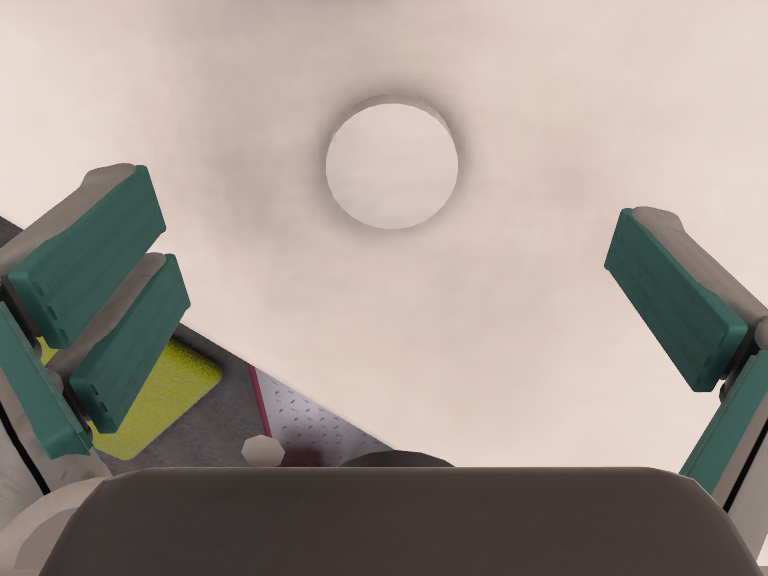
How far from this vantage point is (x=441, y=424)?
0.769 feet

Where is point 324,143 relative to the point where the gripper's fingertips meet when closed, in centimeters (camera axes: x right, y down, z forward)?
(-2.0, -3.2, 1.8)

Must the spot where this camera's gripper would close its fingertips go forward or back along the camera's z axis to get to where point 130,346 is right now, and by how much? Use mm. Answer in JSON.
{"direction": "back", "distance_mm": 19}

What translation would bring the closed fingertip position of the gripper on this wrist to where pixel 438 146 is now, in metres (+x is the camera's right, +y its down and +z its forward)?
(0.014, -0.027, 0.007)

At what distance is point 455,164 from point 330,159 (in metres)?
0.037

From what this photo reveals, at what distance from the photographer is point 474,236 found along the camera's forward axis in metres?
0.171

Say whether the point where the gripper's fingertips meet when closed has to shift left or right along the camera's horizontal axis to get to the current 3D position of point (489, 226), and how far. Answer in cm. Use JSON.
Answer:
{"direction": "right", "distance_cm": 3.5}

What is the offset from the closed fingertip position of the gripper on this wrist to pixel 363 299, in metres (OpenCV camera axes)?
(-0.010, 0.018, 0.056)

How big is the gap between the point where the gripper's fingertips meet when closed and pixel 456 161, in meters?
0.033

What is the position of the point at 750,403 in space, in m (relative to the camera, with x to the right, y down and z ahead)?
(0.056, 0.018, 0.074)

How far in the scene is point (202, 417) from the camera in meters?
1.396

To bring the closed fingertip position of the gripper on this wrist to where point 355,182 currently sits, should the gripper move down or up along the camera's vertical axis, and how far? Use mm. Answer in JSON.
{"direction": "up", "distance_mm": 18}

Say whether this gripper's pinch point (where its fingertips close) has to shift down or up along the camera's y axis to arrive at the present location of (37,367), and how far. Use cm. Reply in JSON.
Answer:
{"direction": "down", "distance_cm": 2.4}

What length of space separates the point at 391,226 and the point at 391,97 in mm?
39

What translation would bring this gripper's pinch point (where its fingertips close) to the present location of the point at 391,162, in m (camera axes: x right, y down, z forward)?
(0.000, -0.023, 0.007)

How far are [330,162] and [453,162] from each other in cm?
3.7

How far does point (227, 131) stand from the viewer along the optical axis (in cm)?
14.8

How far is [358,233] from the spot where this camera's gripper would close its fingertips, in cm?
4.0

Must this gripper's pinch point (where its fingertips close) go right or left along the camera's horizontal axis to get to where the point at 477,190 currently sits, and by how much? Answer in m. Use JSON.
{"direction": "right", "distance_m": 0.029}

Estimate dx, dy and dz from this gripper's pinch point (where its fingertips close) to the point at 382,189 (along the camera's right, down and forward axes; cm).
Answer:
(-0.2, -1.6, 1.3)
